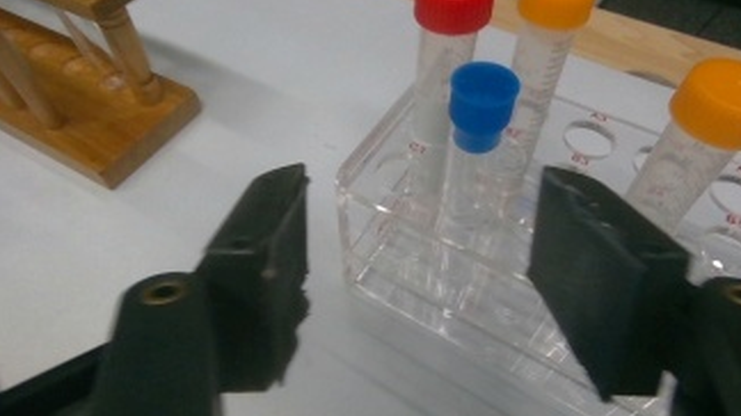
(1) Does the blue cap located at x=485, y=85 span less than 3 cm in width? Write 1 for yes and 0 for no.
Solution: 1
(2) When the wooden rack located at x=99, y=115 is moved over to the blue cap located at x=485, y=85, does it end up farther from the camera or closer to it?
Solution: closer
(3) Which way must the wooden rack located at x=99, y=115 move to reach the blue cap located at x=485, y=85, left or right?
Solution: right
